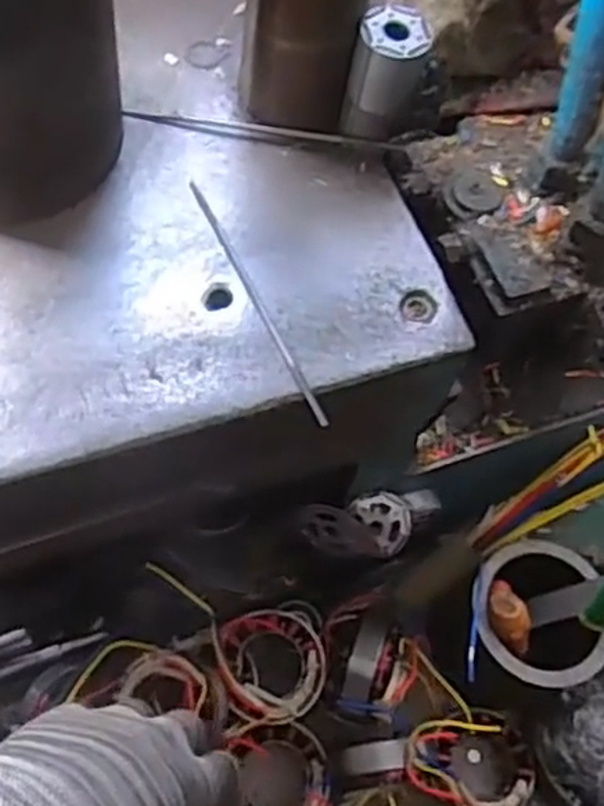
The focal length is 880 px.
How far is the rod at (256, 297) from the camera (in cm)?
45.0
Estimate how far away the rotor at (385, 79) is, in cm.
47.7
